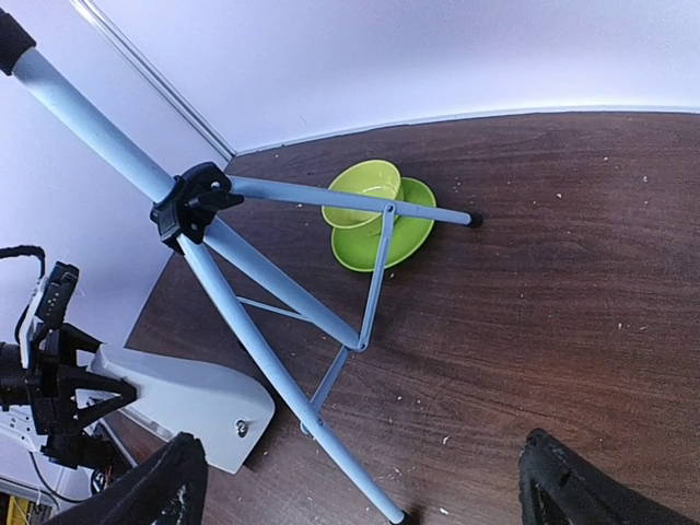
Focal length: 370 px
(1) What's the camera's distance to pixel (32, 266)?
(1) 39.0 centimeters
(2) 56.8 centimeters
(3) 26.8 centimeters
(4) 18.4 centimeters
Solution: (2)
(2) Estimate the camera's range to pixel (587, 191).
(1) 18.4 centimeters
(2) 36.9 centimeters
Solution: (2)
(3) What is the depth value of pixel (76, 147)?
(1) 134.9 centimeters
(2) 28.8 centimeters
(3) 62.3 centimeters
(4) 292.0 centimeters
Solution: (3)
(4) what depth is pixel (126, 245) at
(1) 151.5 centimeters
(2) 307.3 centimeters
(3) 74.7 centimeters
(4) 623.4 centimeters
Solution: (3)
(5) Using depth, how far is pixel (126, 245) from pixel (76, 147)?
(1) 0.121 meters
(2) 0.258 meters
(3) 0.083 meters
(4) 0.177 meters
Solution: (2)
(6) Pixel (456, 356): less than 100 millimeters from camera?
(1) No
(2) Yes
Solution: (1)
